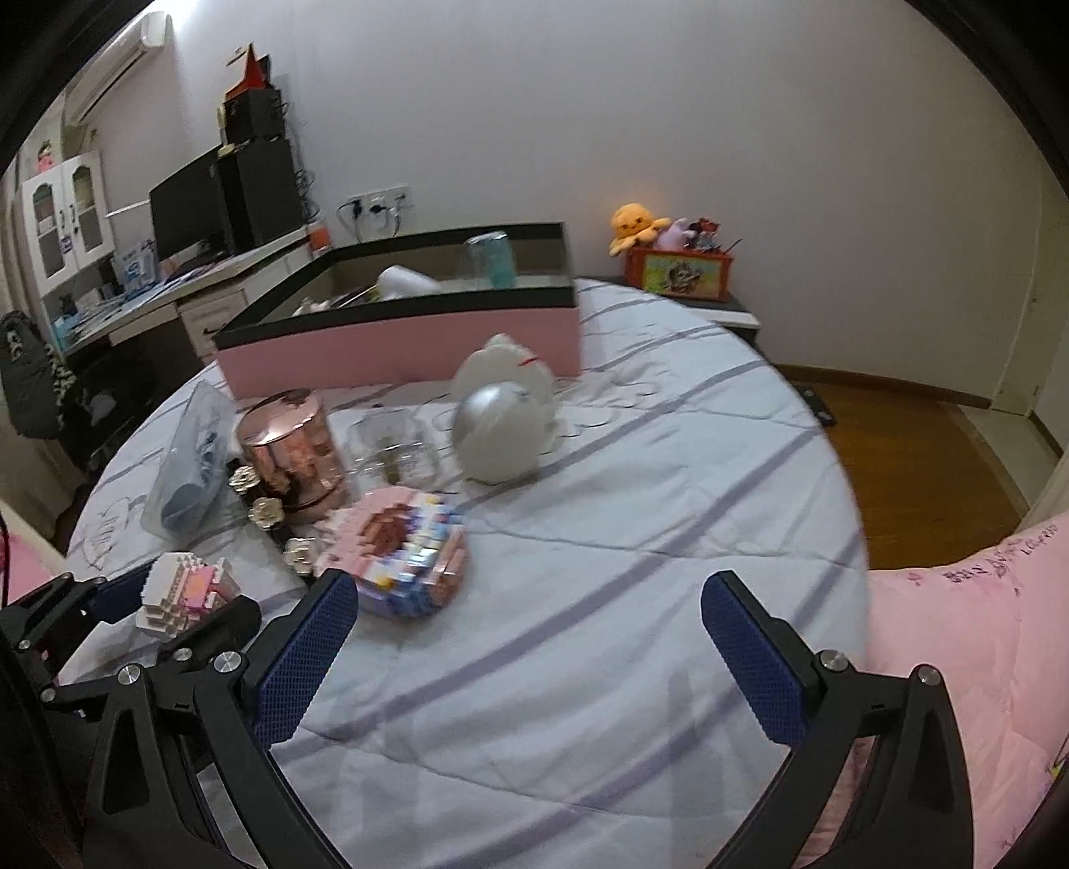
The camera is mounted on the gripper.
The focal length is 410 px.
**Question:** If the rose-gold jar at [284, 436] were nudged slightly to the right from the camera's view, would the rose-gold jar at [284, 436] and the white round figurine at [499, 426] end up closer together or further apart?
**Answer:** closer together

**Question:** Looking at a see-through print of this image from the printed side, is the white round figurine at [499, 426] to the left or right of the rose-gold jar at [284, 436]?
**Answer:** right

